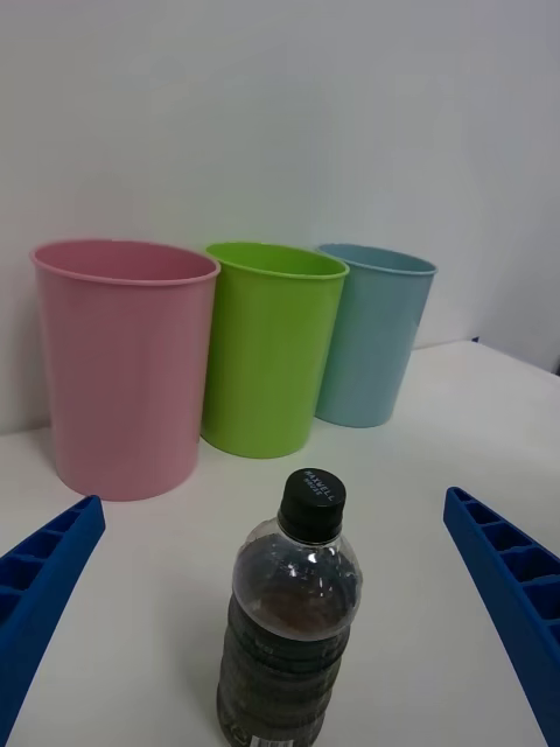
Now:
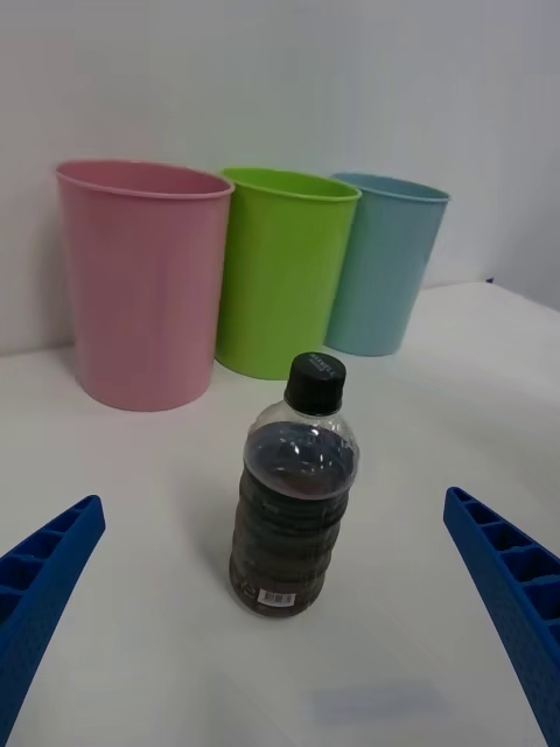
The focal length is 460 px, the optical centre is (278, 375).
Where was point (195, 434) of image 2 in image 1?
[179, 527]
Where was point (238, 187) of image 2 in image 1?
[224, 266]
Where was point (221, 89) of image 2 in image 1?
[206, 169]
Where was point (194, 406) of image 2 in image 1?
[178, 493]
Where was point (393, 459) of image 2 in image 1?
[393, 548]
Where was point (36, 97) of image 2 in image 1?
[18, 182]
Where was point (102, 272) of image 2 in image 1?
[80, 359]
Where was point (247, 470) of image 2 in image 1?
[237, 603]
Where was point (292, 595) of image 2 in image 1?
[289, 742]
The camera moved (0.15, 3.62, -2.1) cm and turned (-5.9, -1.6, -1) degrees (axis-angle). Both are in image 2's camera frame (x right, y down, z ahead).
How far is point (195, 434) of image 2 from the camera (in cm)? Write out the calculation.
In image 1: (179, 527)
Lens distortion: small
With the camera's turn undone = (179, 527) rotated by (5.9, 1.6, 1) degrees = (193, 474)
Shift in y = 474 - 434 = 40 px
Pixels from centre = 474 - 375 = 99 px
Depth = (focal length × move down - pixels from centre × move ahead) / shift = (460 × 3.62 - 99 × (-2.1)) / 40 = (1665.2 - (-207.9)) / 40 = 1873.1 / 40 = 46.8 cm
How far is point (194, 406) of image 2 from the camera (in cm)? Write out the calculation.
In image 1: (178, 493)
Lens distortion: small
With the camera's turn undone = (178, 493) rotated by (5.9, 1.6, 1) degrees = (192, 442)
Shift in y = 442 - 406 = 36 px
Pixels from centre = 442 - 375 = 67 px
Depth = (focal length × move down - pixels from centre × move ahead) / shift = (460 × 3.62 - 67 × (-2.1)) / 36 = (1665.2 - (-140.7)) / 36 = 1805.9 / 36 = 50.2 cm
